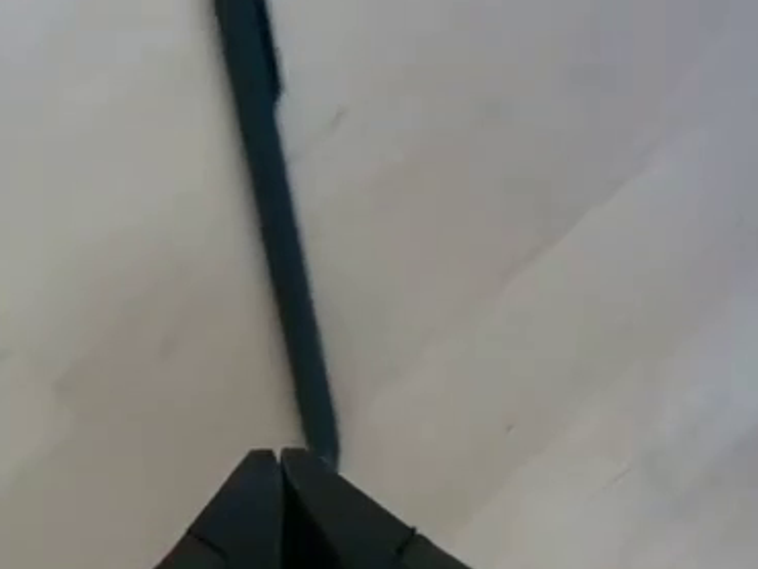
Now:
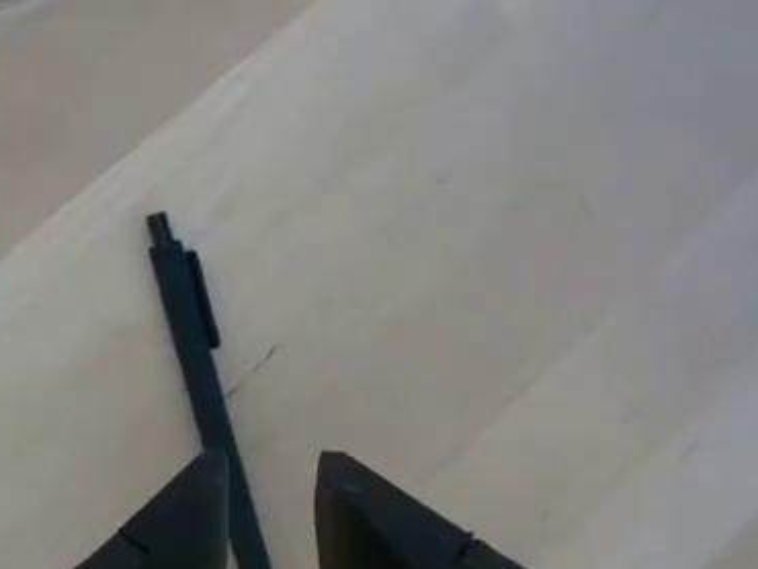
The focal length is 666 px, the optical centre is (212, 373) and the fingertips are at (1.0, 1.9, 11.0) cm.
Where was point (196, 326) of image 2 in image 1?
[261, 73]
